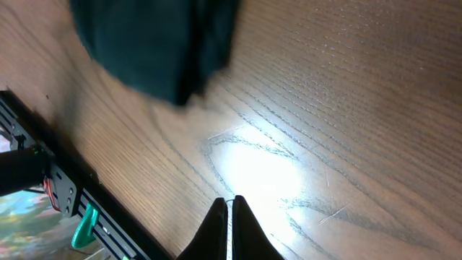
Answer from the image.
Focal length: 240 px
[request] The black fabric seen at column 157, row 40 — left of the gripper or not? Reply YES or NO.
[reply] YES
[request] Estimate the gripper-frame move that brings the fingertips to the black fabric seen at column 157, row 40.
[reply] left: 7.6 cm, up: 5.4 cm, forward: 18.9 cm
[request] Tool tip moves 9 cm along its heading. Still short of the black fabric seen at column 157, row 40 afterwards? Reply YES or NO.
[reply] YES
